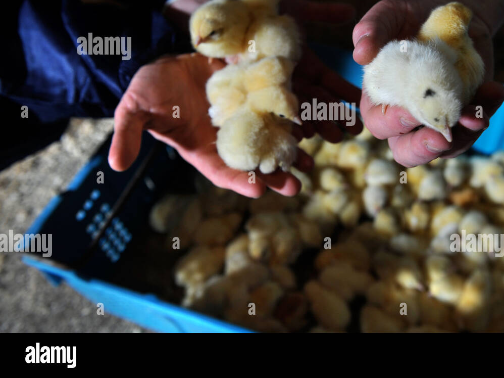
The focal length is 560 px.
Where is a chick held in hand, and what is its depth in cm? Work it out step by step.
Pixel: (429, 71)
Opposite edges: (383, 111), (471, 13)
Size in pixels = √((471 − 383)² + (111 − 13)²) = 132 px
Actual size ≈ 8.3 cm
Distance = focal length × actual size ÷ size in pixels = 560 × 8.3 ÷ 132 = 35.2 cm
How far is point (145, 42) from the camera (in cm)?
48.4
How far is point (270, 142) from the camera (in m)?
0.450
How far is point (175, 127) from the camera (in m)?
0.466
